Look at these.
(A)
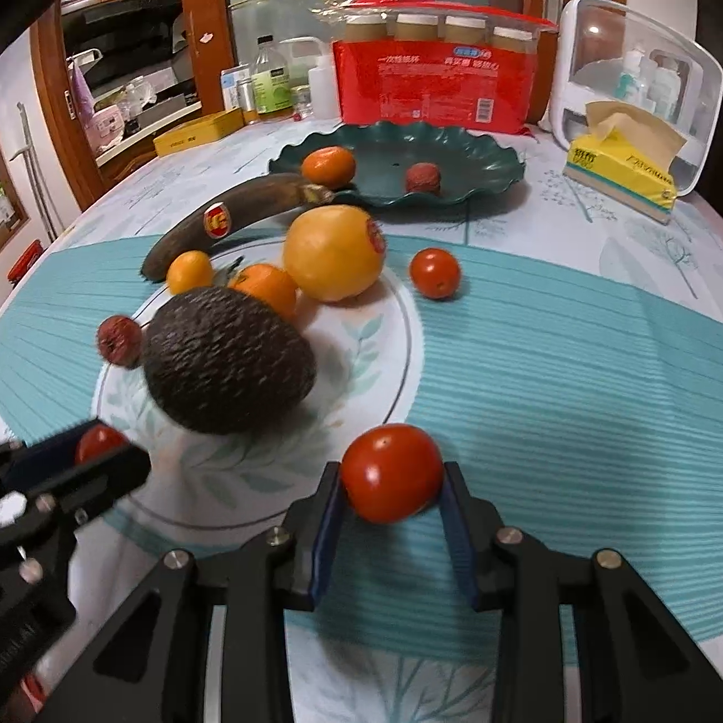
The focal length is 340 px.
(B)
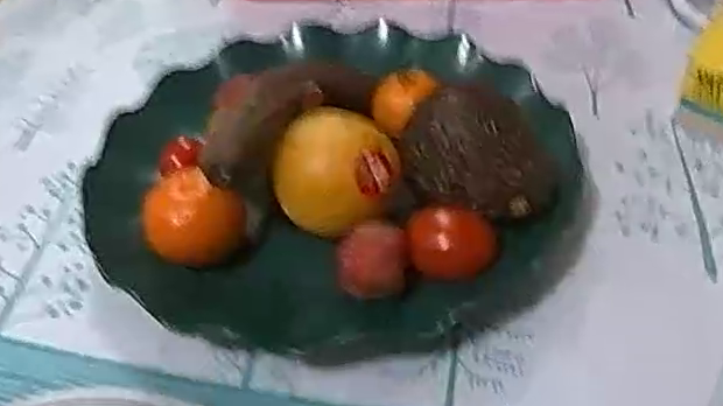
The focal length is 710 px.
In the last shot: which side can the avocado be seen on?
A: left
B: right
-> B
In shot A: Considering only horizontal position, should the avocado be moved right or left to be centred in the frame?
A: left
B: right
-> B
